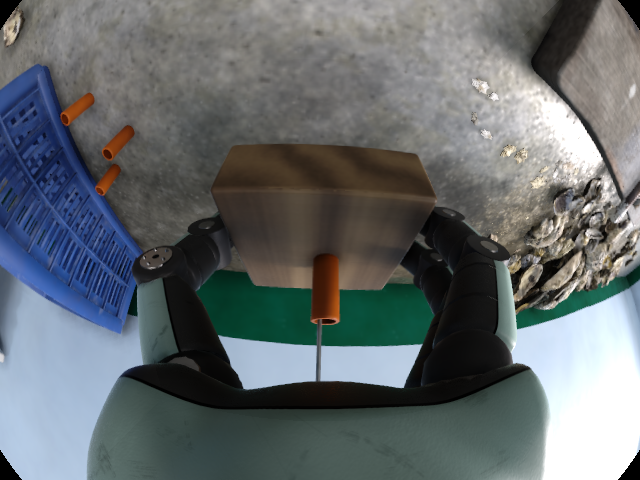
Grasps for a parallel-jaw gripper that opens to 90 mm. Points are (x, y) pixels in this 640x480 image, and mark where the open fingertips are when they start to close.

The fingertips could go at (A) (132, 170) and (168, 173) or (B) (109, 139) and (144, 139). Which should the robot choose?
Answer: B

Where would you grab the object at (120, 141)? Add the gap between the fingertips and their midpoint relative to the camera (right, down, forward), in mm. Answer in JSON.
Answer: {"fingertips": [[114, 123], [135, 148]], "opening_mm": 38, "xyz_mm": [-198, -105, 157]}

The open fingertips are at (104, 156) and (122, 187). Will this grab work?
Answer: Yes

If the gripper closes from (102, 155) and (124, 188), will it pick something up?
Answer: Yes

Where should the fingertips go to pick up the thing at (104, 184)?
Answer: [[104, 160], [120, 183]]

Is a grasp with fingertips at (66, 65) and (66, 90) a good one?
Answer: No

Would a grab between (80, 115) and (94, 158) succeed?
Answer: No

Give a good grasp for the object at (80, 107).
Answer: [[78, 89], [91, 117]]

